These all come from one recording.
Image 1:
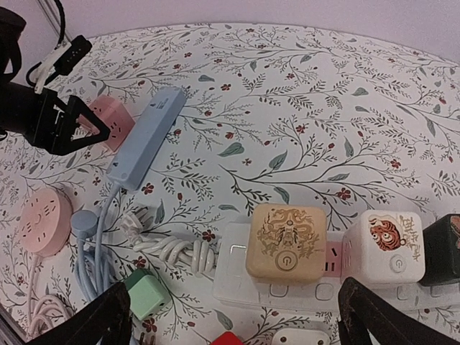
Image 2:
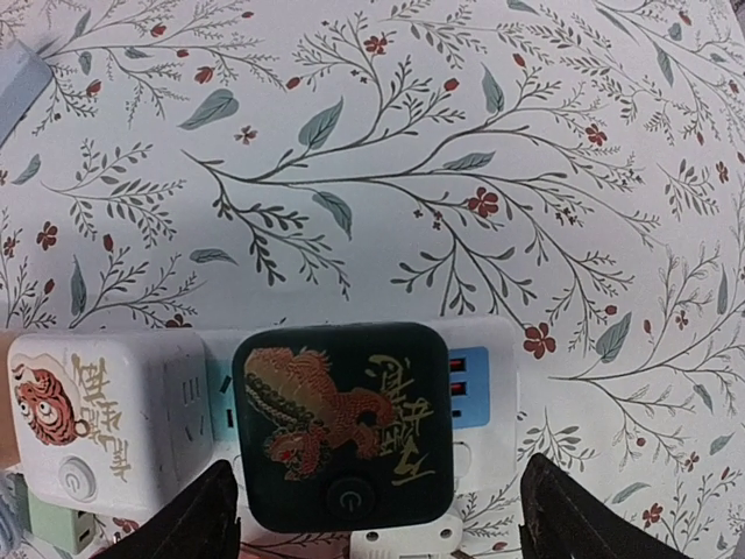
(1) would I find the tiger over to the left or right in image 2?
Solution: left
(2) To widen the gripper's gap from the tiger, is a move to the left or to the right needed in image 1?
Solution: left
